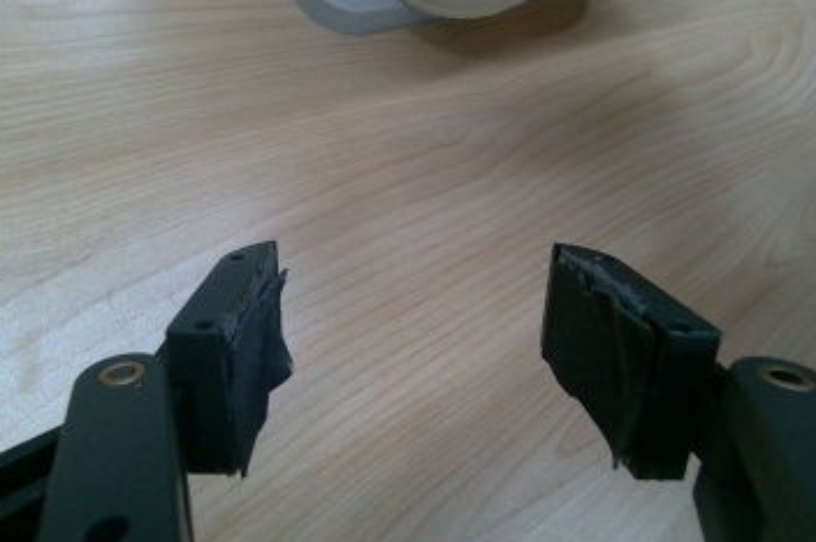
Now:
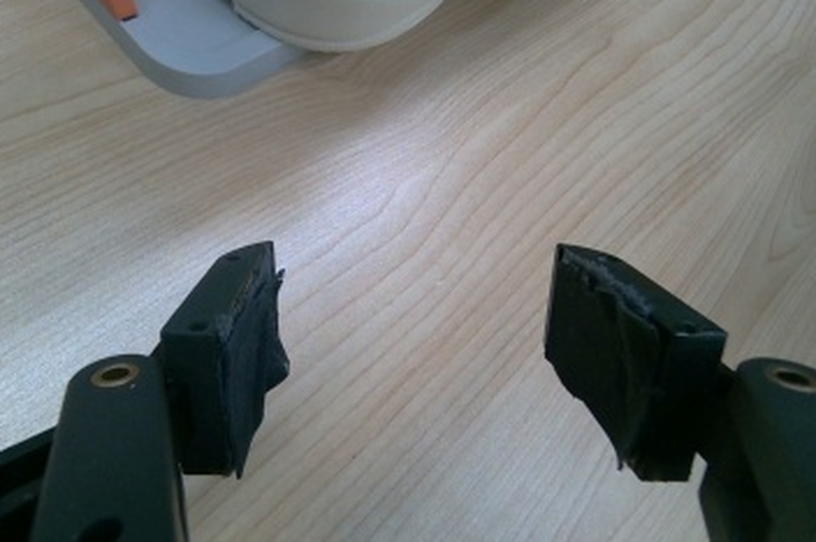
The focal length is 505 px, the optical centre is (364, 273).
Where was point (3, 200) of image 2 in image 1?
[190, 60]
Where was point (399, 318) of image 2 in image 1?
[463, 218]
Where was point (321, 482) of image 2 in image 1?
[390, 314]
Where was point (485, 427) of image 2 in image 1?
[521, 315]
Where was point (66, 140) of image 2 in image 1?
[238, 33]
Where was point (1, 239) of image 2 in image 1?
[184, 84]
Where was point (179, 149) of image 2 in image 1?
[316, 60]
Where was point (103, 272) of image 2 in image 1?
[251, 125]
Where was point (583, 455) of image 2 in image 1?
hidden
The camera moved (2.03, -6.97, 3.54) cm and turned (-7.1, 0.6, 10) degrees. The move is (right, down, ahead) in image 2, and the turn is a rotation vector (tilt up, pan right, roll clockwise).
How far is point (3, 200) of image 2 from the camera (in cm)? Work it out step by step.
Same point in image 1: (190, 60)
Lens distortion: small
Without the rotation = (190, 60) rotated by (7.1, -0.6, -10) degrees = (131, 18)
Shift in y = 18 − 200 = -182 px
Pixels from centre = 18 − 273 = -255 px
Depth = (focal length × move down − pixels from centre × move ahead) ÷ shift = (505 × (-6.97) − (-255) × 3.54) ÷ (-182) = (-3519.85 − (-902.7)) ÷ (-182) = -2617.15 ÷ (-182) = 14.4 cm
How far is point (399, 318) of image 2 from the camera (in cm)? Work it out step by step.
Same point in image 1: (463, 218)
Lens distortion: small
Without the rotation = (463, 218) rotated by (7.1, -0.6, -10) degrees = (443, 138)
Shift in y = 138 − 318 = -180 px
Pixels from centre = 138 − 273 = -135 px
Depth = (focal length × move down − pixels from centre × move ahead) ÷ shift = (505 × (-6.97) − (-135) × 3.54) ÷ (-180) = (-3519.85 − (-477.9)) ÷ (-180) = -3041.95 ÷ (-180) = 16.9 cm
